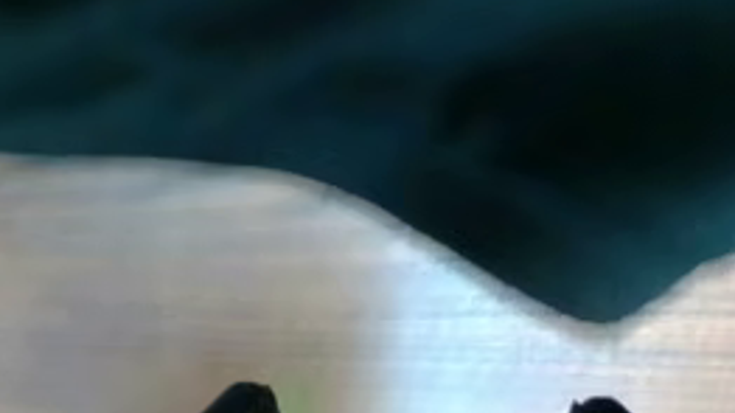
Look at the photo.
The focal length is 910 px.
<question>Could you estimate how far the surface at (46,125) is from the camera? Give it in cm. Number only.</question>
<answer>15.6</answer>
<question>distance from the surface at (46,125) to the surface at (46,105)? Give it in cm. Number only.</question>
<answer>0.5</answer>
<question>Distance from the surface at (203,293) to the surface at (683,234)? Give it in cm. Number only.</question>
<answer>10.0</answer>
<question>how far between the surface at (166,403) and the surface at (65,411)
Give it in cm. Number only.</question>
<answer>2.8</answer>
<question>the surface at (683,234) further from lens than the surface at (203,293)
Yes or no?</question>
<answer>No.</answer>
